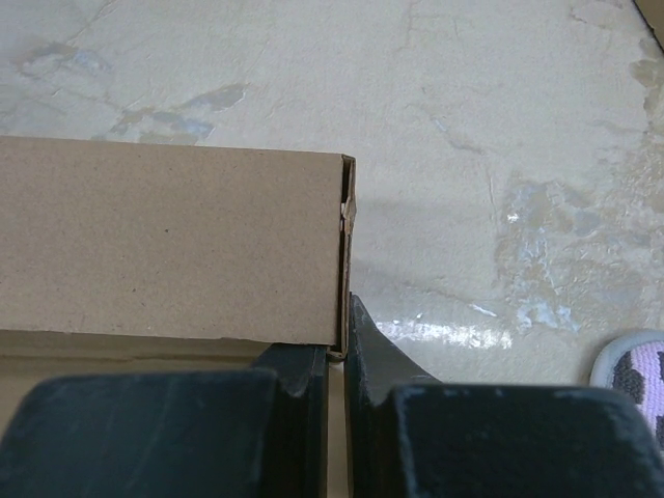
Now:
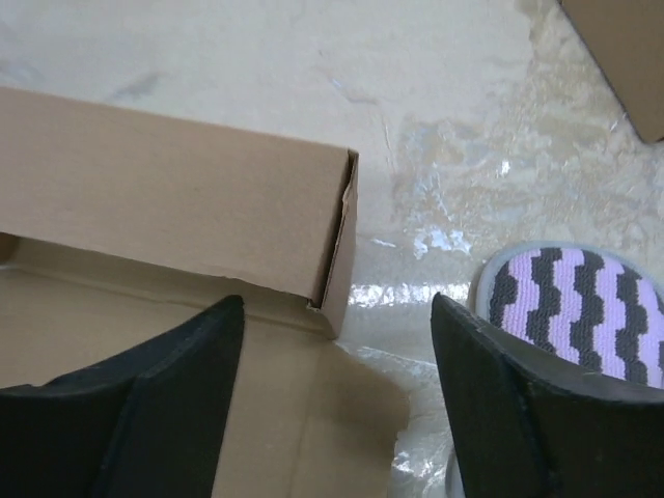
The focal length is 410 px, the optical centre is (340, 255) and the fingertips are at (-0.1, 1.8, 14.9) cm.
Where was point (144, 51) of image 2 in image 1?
[231, 59]
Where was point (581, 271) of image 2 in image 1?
out of view
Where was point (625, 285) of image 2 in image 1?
out of view
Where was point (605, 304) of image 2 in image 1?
out of view
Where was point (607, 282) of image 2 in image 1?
out of view
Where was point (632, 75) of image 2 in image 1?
out of view
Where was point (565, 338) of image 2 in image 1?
out of view
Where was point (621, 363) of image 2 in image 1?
out of view
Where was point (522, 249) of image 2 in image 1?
[643, 339]
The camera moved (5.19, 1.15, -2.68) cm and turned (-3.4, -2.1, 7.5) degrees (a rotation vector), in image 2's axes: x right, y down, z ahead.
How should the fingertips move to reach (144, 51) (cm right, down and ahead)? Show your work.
In image 1: (231, 59)
Lens distortion: small
Without the rotation = (231, 59) rotated by (3.4, 2.1, -7.5) degrees = (217, 46)
Parallax in x = 217 − 144 = 73 px
Pixels from centre = 217 − 340 = -123 px
Depth = (focal length × move right − pixels from centre × move ahead) / parallax = (410 × 5.19 − (-123) × (-2.68)) / 73 = (2127.9 − 329.64) / 73 = 1798.26 / 73 = 24.6 cm
Right of the camera ≈ -12.0 cm
Down from the camera ≈ -12.4 cm
Offset = (right, down, depth) − fingertips = (-12.0, -12.4, 24.6) − (-0.1, 1.8, 14.9) = (-11.9, -14.2, 9.7) cm
Would closing now pinch that exact spot? no
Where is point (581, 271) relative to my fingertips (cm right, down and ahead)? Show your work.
In image 1: out of view, so can't triangulate
Estimated depth ≈ 18.7 cm
Right of the camera = (x − centre x) × depth / focal length = (581 − 340) × 18.7 / 410 = 11.0 cm
Down from the camera = (y − centre y) × depth / focal length = (271 − 255) × 18.7 / 410 = 0.7 cm
Offset = (right, down, depth) − fingertips = (11.0, 0.7, 18.7) − (-0.1, 1.8, 14.9) = (11.1, -1.1, 3.8) cm
Would closing now pinch that exact spot? no
